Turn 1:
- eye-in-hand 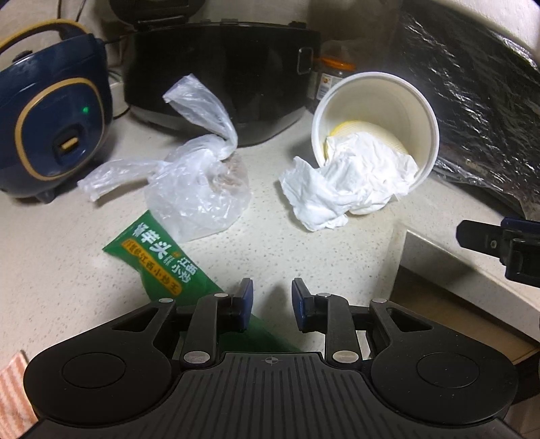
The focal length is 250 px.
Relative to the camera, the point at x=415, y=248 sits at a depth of 25.8 centimetres.
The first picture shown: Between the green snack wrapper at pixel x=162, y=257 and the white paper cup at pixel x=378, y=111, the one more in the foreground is the green snack wrapper.
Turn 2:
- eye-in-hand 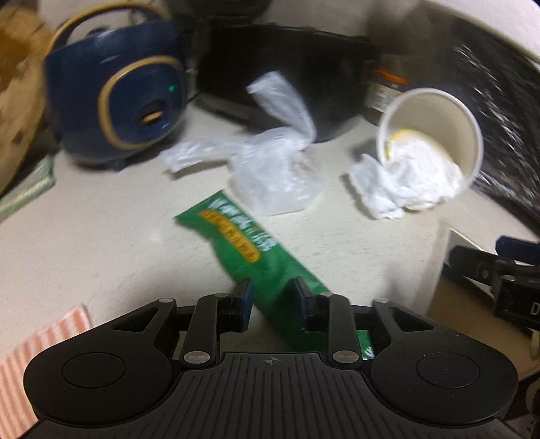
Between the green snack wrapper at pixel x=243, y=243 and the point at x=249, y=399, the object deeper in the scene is the green snack wrapper at pixel x=243, y=243.
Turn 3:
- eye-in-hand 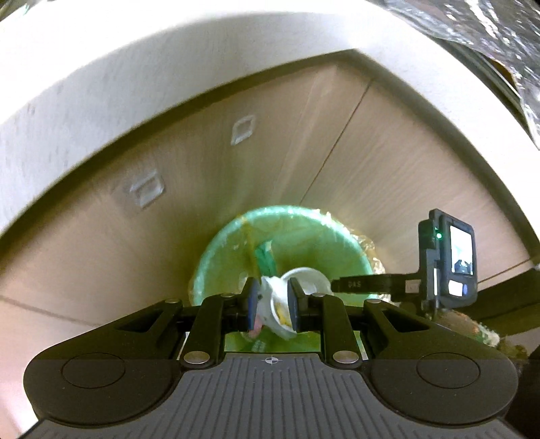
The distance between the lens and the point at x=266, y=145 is 28.8 centimetres.
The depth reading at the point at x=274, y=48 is 14.8 centimetres.
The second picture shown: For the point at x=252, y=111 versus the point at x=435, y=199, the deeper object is the point at x=252, y=111.
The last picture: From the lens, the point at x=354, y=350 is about 6.3 centimetres away.
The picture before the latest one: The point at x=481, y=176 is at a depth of 31.6 centimetres.
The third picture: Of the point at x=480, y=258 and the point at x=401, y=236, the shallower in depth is the point at x=480, y=258.
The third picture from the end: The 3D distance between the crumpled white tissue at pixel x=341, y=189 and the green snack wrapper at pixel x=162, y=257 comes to 17.0 centimetres.
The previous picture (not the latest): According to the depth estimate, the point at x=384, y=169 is 25.8 centimetres from the camera.
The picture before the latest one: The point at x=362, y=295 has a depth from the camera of 19.8 centimetres.
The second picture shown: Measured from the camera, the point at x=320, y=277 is 20.9 centimetres away.
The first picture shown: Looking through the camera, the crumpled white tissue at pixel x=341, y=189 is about 23.7 centimetres away.
